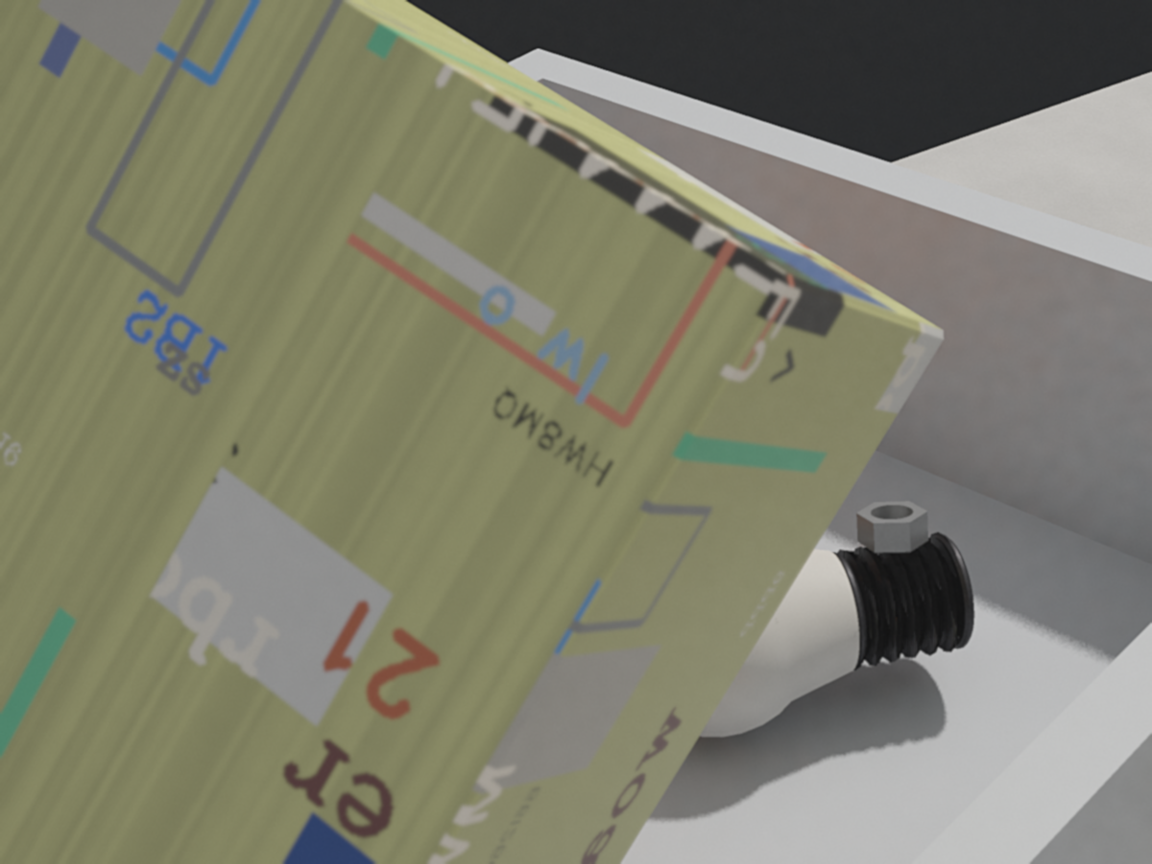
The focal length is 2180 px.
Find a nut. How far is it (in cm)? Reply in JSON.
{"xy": [892, 527], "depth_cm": 45.4}
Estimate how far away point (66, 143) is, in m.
0.229
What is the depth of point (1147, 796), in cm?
36.1
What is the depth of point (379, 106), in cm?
21.5
